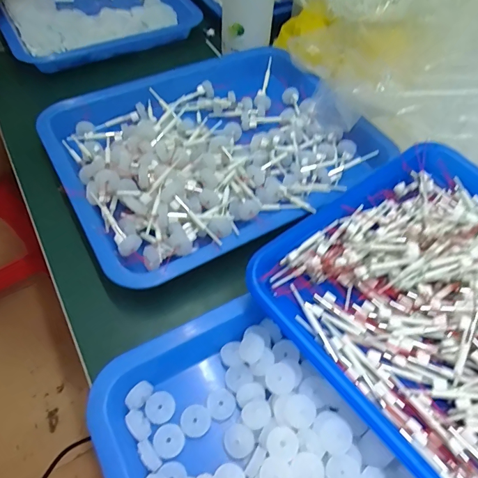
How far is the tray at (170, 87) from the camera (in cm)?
41.6
